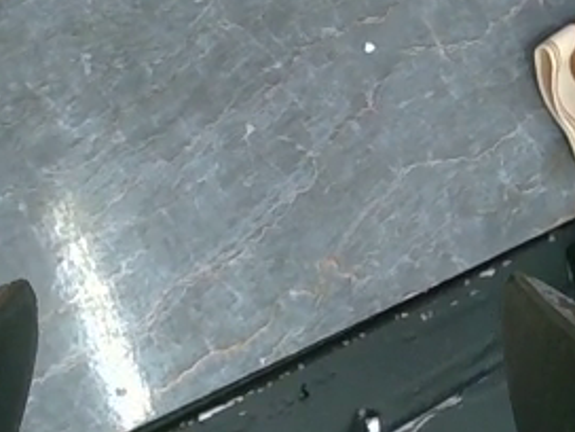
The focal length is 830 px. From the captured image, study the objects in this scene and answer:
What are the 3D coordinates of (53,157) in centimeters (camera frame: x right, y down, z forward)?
(-11.2, -2.8, 39.5)

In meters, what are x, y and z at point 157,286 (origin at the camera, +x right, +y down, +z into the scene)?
(-0.066, 0.036, 0.420)

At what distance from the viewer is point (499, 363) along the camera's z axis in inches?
21.08

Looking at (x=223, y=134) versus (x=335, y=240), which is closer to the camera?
(x=223, y=134)

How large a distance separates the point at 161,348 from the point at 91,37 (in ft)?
0.523

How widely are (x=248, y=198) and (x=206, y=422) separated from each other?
11.9cm

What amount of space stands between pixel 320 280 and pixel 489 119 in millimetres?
168

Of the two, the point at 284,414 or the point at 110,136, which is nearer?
the point at 110,136

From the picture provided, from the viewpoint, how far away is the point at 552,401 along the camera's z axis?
0.398 ft

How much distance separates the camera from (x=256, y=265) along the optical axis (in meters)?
0.450

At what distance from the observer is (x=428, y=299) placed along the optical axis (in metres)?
0.513

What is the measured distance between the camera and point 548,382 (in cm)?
12.2

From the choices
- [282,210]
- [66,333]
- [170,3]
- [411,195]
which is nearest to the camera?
[66,333]

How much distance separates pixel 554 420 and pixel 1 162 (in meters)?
0.318

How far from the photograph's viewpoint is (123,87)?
415mm

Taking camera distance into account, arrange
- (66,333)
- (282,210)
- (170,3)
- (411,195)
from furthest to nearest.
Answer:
(411,195)
(282,210)
(170,3)
(66,333)

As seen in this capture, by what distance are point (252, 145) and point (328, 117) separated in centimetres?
5.4

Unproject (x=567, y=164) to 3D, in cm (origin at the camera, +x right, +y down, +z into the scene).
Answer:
(19.5, -3.6, 58.0)

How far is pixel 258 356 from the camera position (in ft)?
1.473

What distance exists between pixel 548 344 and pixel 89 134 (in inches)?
12.54

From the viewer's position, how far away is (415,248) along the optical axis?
0.507 metres

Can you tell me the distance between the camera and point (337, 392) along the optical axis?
1.549ft

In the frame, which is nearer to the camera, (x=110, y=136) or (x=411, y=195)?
(x=110, y=136)
